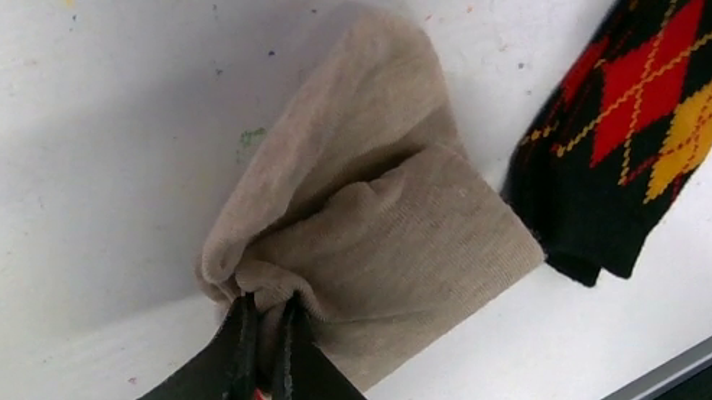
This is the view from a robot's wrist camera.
Q: how far are the fingertips from the black-orange argyle sock at (607, 156)? Answer in a sentence.
=> That's about 12.0 cm.
Please say distance from gripper finger tip until the beige sock at (360, 210). Tell me briefly.
=> 3.6 cm.
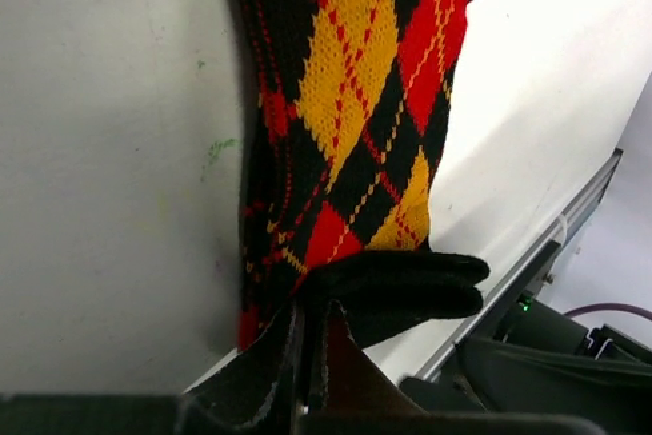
Q: how far are the fingertips from the argyle sock? Answer in a sentence.
=> That's about 8.1 cm.
